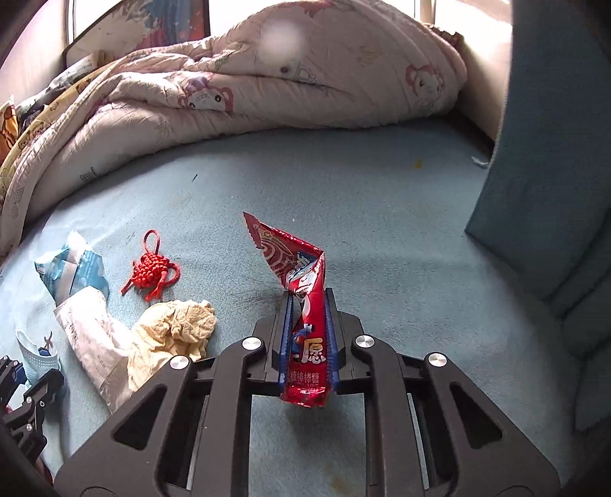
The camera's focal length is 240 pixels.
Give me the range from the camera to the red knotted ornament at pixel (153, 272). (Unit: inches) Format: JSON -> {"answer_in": 6.2}
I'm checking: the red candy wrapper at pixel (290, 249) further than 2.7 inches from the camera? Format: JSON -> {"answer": true}
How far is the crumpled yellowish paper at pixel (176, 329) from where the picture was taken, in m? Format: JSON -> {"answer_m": 0.109}
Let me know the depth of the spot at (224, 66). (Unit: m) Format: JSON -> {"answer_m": 0.283}
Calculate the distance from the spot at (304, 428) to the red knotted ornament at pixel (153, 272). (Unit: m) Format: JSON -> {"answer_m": 0.155}
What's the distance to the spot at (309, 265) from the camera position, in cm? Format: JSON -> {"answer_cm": 13.0}
